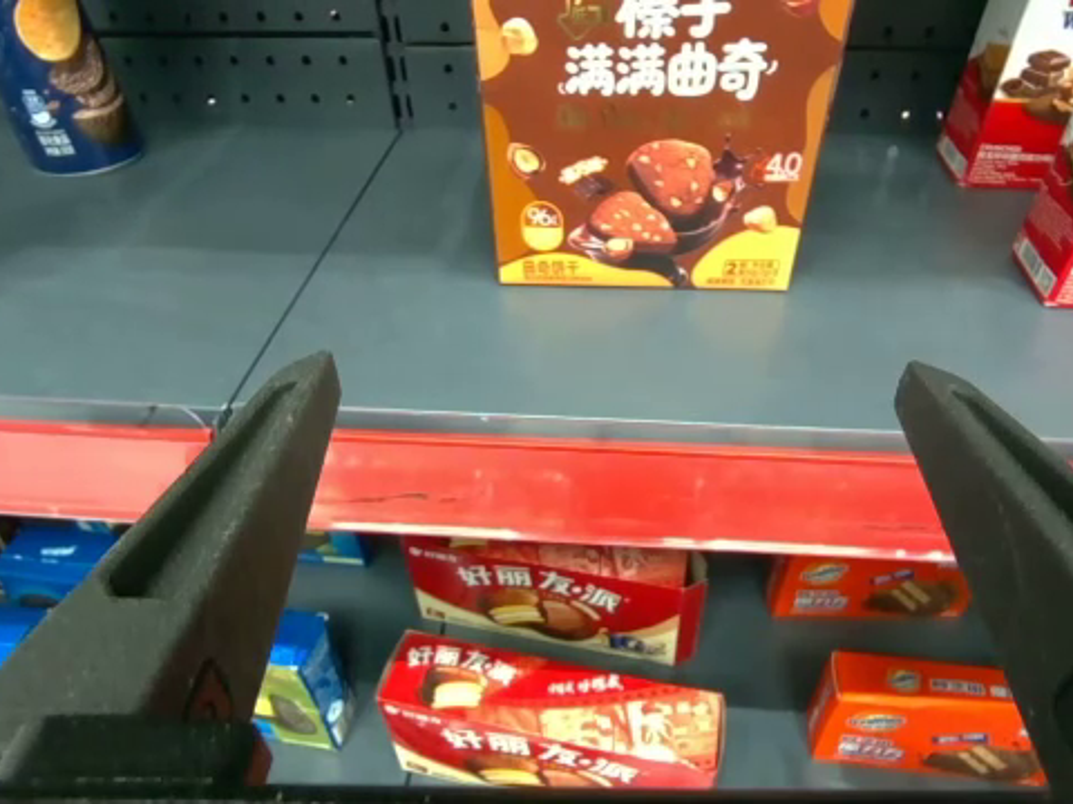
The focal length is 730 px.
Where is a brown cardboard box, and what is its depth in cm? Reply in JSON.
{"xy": [658, 135], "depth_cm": 29.5}
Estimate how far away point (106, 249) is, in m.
0.387
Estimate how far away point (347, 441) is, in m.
0.280
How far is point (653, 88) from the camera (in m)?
0.283
